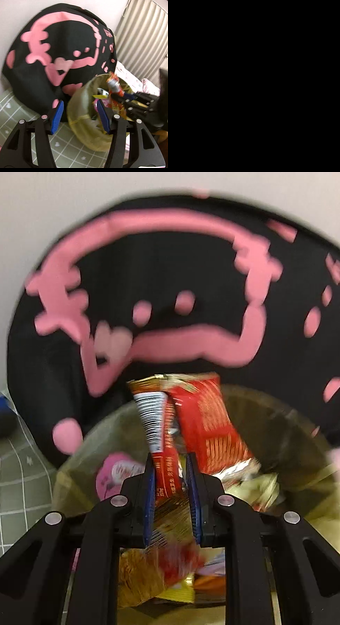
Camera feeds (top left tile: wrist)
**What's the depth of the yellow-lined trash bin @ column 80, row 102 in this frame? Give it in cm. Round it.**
It's 19 cm away.

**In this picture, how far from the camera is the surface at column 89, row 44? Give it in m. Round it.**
It's about 0.25 m away.

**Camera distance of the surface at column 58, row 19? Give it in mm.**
Roughly 147 mm from the viewpoint.

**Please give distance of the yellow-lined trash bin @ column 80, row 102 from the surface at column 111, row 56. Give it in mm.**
I get 857 mm.

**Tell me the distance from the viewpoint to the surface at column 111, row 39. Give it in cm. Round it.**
It's about 61 cm away.

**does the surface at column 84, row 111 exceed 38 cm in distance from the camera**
No

